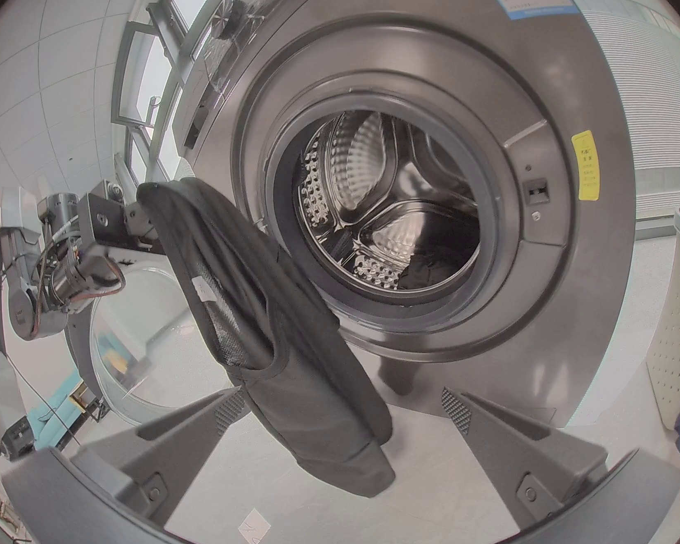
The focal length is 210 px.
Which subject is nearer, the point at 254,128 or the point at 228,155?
the point at 254,128

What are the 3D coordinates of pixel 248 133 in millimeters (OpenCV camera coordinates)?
(-126, -195, 255)

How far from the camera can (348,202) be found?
580 mm

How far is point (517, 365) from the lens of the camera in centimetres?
22.3

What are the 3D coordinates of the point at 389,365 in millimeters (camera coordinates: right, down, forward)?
(95, 180, 384)

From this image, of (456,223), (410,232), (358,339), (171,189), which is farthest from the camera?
(410,232)

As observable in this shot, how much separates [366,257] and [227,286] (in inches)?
19.21

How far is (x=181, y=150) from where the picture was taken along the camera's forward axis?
12.87 inches

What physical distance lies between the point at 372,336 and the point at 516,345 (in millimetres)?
225

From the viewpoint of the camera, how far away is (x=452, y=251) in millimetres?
411

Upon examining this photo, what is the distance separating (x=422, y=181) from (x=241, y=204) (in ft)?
1.219

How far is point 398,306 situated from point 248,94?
0.384 meters

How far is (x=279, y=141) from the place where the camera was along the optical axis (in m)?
0.234

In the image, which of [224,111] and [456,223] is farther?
[456,223]

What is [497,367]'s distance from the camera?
0.803ft

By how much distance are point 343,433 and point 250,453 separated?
589 millimetres

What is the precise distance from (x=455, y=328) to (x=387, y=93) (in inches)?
10.78

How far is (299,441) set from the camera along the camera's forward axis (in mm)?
165

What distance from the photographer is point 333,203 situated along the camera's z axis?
604 mm

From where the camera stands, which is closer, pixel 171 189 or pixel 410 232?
pixel 171 189

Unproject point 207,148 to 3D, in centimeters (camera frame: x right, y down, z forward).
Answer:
(-22.6, -21.4, 30.2)

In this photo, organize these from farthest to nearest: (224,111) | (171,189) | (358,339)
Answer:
(358,339)
(224,111)
(171,189)

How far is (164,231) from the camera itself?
0.133 meters
